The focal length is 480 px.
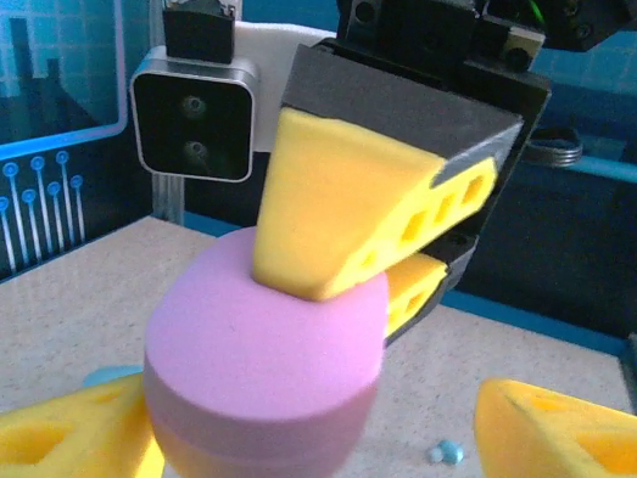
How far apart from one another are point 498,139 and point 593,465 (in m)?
0.064

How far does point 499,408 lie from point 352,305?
0.101 feet

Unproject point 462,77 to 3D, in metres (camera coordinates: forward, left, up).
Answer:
(0.126, -0.039, 0.044)

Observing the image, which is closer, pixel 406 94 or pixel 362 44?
pixel 406 94

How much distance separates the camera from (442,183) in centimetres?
9.3

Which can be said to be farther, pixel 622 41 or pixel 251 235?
pixel 622 41

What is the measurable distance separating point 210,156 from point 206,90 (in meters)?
0.026

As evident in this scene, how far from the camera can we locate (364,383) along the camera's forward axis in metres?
0.072

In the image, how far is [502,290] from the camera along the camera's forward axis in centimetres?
66.1

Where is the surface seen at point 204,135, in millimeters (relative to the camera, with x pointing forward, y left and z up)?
(170, 41, 37)

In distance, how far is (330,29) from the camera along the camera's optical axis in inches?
24.71

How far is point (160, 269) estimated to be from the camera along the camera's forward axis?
0.635 meters

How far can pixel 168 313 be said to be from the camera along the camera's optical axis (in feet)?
0.258

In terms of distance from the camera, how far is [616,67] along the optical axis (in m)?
0.523

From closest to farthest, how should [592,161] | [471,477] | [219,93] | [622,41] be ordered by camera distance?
[219,93] → [471,477] → [622,41] → [592,161]

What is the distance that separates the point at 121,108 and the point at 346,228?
0.703m

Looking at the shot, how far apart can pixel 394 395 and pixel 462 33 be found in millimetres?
407

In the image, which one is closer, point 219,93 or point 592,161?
point 219,93

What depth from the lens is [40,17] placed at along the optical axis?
0.545 metres

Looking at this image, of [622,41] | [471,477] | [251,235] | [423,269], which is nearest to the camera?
[251,235]

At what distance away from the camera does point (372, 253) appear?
0.090 meters

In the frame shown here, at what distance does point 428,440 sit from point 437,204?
380 millimetres

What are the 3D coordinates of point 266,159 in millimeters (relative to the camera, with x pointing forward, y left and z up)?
(744, 82, 125)
